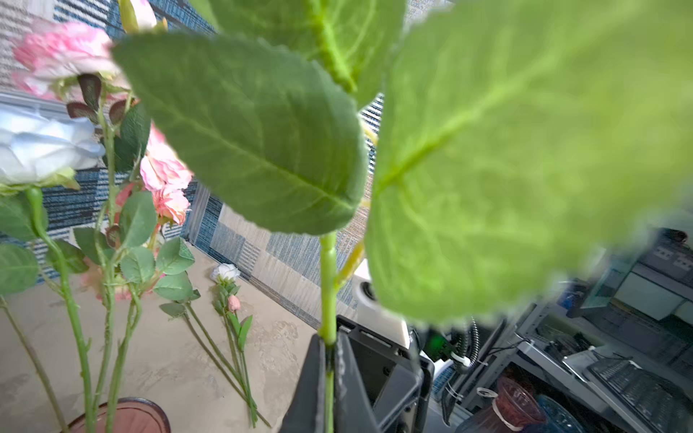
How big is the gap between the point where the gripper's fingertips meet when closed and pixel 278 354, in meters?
0.658

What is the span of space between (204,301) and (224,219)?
0.302 m

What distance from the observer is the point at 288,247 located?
2.768ft

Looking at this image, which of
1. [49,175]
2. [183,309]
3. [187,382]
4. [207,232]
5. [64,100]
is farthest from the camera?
[207,232]

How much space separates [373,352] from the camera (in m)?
0.209

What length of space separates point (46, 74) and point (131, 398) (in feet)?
0.995

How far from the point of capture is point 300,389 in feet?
0.216

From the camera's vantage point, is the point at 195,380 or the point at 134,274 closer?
the point at 134,274

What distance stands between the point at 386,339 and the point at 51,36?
33.5cm

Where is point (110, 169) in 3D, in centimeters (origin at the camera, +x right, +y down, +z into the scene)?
(-19.4, -3.2, 21.2)

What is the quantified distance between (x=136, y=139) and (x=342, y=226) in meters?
0.218

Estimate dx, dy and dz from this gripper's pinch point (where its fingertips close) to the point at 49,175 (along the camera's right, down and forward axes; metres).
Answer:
(-0.206, -0.073, 0.082)

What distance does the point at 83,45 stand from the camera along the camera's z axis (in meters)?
0.176

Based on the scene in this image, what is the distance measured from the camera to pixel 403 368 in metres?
0.192

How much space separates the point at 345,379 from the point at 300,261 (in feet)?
2.571

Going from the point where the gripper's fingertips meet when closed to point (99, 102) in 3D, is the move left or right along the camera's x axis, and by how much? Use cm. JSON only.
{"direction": "left", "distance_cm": 19.9}

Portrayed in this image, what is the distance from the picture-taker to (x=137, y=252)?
0.251 m

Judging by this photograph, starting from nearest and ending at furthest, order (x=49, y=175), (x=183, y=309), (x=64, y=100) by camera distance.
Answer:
(x=49, y=175) < (x=64, y=100) < (x=183, y=309)

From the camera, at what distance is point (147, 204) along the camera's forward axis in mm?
219

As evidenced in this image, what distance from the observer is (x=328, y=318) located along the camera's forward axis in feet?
0.292

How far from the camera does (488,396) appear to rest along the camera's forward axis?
63.3 cm

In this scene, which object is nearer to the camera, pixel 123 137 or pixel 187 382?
pixel 123 137

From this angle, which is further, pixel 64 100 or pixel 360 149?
pixel 64 100

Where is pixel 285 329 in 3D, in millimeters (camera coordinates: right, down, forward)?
(-145, 342, 738)

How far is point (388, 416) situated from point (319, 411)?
0.470ft

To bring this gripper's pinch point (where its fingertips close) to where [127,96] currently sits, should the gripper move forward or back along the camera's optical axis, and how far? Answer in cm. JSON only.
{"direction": "forward", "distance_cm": 11.9}

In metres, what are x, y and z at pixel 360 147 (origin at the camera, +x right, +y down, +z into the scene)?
(0.007, -0.016, 0.067)
